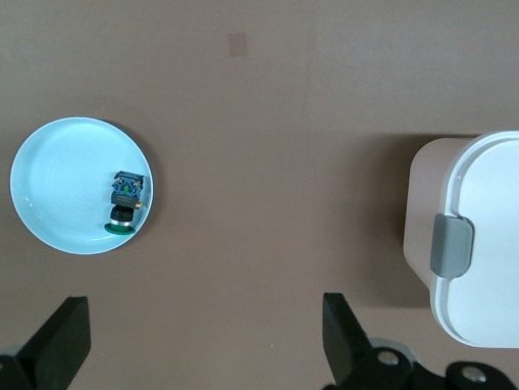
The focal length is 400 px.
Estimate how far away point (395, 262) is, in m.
0.567
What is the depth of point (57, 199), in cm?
53.3
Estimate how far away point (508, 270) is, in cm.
40.2
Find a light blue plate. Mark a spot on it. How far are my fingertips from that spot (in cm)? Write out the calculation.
Where the fingertips would meet: pixel (208, 301), depth ≈ 16.4 cm
Light blue plate: pixel (65, 164), depth ≈ 52.7 cm
Forward = object depth - fingertip depth = 52.7 - 16.4 = 36.3 cm
Right of the fingertips ≈ -21.4 cm
Down from the fingertips ≈ -4.4 cm
Straight-line distance = √(forward² + right² + down²) = √(36.3² + (-21.4)² + (-4.4)²) = 42.4 cm
